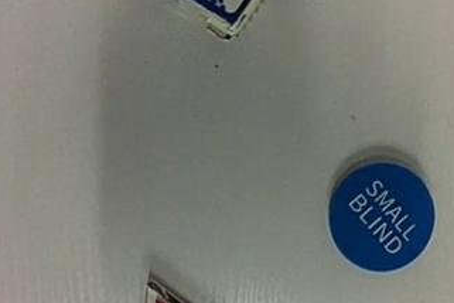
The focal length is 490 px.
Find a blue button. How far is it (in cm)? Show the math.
Pixel: (381, 215)
Edges: (381, 162), (381, 272)
Apparent size = 272 − 162 = 110 px
Actual size ≈ 5.1 cm
Depth = focal length × actual size / apparent size = 490 × 5.1 / 110 = 22.7 cm
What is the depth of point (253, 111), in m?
0.219
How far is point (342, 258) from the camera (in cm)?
22.3
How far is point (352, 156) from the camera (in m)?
0.222
